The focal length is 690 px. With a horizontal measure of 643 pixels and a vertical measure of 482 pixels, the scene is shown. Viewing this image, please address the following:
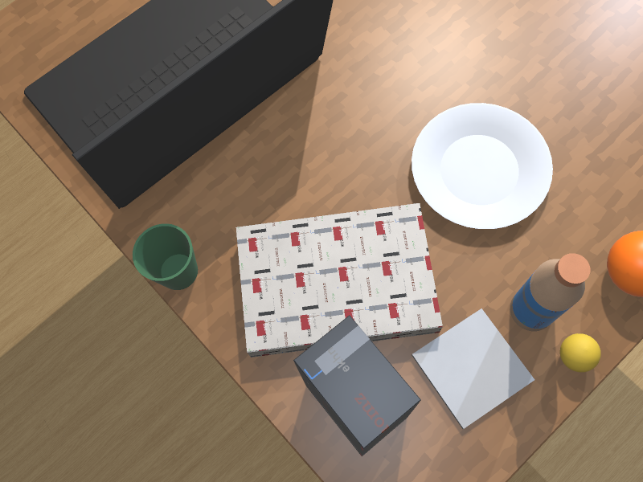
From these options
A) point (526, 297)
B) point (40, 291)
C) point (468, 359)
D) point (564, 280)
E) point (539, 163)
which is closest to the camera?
point (564, 280)

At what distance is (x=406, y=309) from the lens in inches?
30.71

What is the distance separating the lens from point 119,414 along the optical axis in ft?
5.232

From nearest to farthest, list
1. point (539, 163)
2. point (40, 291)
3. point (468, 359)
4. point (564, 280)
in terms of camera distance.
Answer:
1. point (564, 280)
2. point (468, 359)
3. point (539, 163)
4. point (40, 291)

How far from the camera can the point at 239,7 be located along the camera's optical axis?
3.130 ft

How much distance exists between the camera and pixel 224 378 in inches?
63.42

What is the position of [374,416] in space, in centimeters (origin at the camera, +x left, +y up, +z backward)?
(-4.7, -15.4, -60.3)

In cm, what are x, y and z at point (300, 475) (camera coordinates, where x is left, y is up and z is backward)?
(4.7, -52.4, -153.1)

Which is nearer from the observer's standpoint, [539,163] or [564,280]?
[564,280]

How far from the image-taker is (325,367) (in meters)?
0.619

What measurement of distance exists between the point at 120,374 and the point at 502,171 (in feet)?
3.649

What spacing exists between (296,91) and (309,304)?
30.3 cm

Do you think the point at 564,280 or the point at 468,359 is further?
the point at 468,359

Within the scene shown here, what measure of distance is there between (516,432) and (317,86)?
500mm

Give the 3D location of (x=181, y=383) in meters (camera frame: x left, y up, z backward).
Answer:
(0.329, -0.334, -1.612)

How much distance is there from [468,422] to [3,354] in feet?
4.234

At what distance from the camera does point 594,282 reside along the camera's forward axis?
0.814m

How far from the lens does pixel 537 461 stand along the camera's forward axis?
4.982ft

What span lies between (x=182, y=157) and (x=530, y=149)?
439 millimetres

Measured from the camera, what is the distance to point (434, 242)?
839 millimetres

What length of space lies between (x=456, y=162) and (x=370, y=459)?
376 mm

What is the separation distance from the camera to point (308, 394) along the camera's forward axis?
2.577 feet
